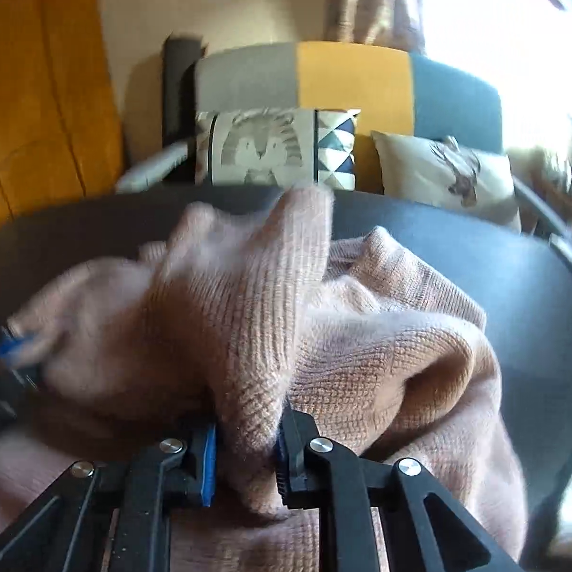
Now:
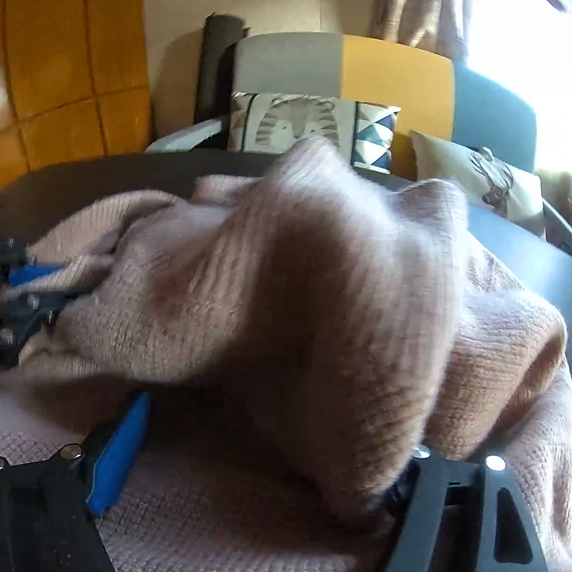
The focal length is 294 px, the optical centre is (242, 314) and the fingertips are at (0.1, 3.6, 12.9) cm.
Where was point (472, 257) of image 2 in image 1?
[404, 271]
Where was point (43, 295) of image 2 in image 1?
[21, 368]
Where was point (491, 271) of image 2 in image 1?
[424, 286]
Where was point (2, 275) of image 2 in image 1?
out of view
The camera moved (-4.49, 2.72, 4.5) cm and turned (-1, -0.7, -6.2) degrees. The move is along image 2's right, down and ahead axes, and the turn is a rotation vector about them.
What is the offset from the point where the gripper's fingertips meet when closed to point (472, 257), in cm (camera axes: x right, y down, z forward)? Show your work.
Same point in image 1: (404, 271)
Lens distortion: too large to triangulate
Depth ≈ 18.0 cm
Right of the camera ≈ 18.6 cm
Down from the camera ≈ -4.6 cm
From the fingertips = (right, down, depth) − fingertips = (18.6, -4.6, 18.0) − (0.1, 3.6, 12.9) = (18.5, -8.2, 5.1) cm
Between the fingers? no
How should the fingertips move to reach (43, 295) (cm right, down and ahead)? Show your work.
Same point in image 1: (21, 368)
Lens distortion: too large to triangulate
Depth ≈ 12.4 cm
Right of the camera ≈ -10.0 cm
Down from the camera ≈ -1.0 cm
From the fingertips = (right, down, depth) − fingertips = (-10.0, -1.0, 12.4) − (0.1, 3.6, 12.9) = (-10.1, -4.6, -0.5) cm
Between the fingers? no
